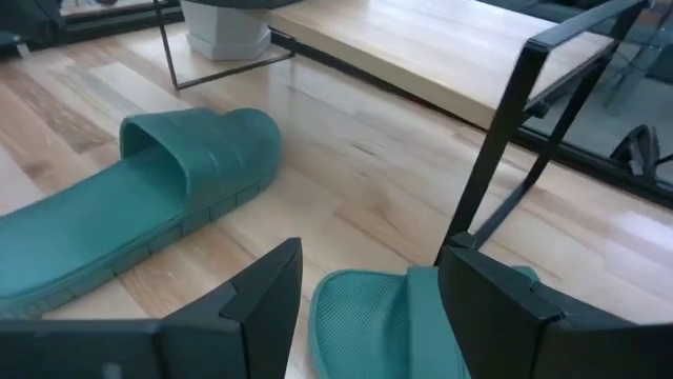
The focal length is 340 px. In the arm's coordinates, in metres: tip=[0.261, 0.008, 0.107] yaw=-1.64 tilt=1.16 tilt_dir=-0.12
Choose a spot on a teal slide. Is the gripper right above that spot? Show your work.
Teal slide: at (197, 164)
Spot straight below the gripper: (336, 369)
Gap right in the picture ≈ -0.107 m
Gap up in the picture ≈ 0.129 m
Picture right, in the arm's axes = (cos(yaw), sin(yaw)) = (cos(-1.64), sin(-1.64)) = (-0.069, -0.998)
Picture up, in the arm's axes = (-sin(yaw), cos(yaw)) = (0.998, -0.069)
Move = gap right × picture right + gap up × picture up = -0.107 × (-0.069, -0.998) + 0.129 × (0.998, -0.069) = (0.136, 0.098) m
New position = tip + move = (0.261, 0.008) + (0.136, 0.098) = (0.397, 0.106) m
Distance to move = √(0.136² + 0.098²) = 0.168 m
Lined up (within 0.02 m)? 0.168 ≥ 0.02, so no
